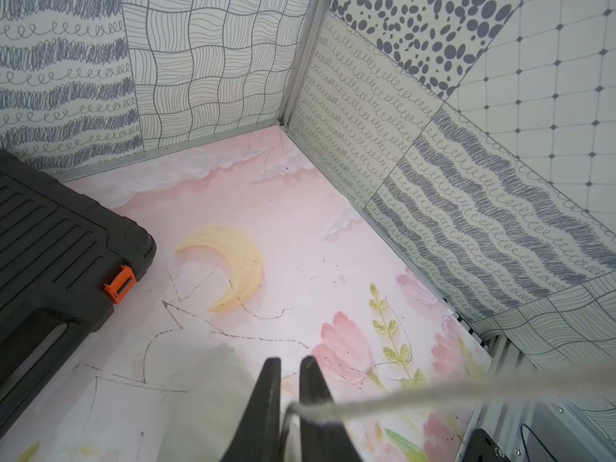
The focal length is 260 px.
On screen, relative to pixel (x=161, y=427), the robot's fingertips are higher.
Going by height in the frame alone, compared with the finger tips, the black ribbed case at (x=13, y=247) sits higher.
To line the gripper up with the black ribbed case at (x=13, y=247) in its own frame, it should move 0.322 m left and 0.070 m down.
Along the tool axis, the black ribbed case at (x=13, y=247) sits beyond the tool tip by 0.195 m.
